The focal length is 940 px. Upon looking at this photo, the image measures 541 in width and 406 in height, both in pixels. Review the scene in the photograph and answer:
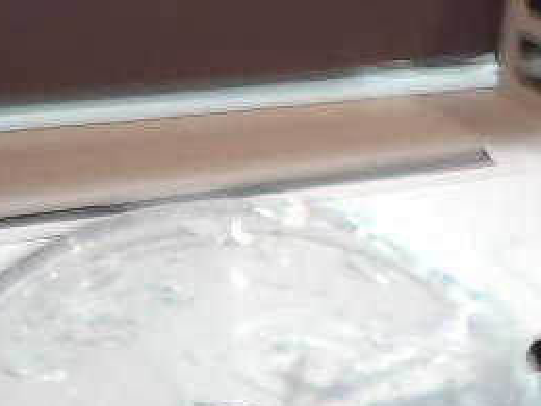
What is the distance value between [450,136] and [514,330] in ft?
0.763

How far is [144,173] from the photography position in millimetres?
545

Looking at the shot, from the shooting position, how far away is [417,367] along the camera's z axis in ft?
1.237

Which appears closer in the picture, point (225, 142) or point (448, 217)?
point (448, 217)

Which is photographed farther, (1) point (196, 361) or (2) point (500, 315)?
(2) point (500, 315)

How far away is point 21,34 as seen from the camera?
0.573 meters

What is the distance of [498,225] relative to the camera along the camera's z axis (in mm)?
499

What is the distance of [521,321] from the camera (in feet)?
1.351

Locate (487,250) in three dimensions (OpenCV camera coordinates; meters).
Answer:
(0.110, 0.024, 0.471)

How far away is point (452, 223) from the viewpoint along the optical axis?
50.0cm

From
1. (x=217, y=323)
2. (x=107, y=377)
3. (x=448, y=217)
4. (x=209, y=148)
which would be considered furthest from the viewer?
(x=209, y=148)

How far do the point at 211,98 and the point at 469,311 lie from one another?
0.288 meters

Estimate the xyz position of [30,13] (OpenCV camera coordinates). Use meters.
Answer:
(-0.141, -0.112, 0.568)

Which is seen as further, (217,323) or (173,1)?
(173,1)

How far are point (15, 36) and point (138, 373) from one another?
27.7 cm

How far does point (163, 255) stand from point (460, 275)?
0.471 ft

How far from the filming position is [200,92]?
645mm

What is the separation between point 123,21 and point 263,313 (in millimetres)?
253

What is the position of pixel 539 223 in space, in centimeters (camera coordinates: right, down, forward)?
(14.6, 1.1, 50.3)

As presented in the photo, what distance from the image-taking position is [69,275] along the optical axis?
17.24 inches

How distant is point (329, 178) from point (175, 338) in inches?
7.30

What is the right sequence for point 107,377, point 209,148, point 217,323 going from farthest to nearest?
point 209,148 → point 217,323 → point 107,377

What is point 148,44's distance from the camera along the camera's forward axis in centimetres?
60.3
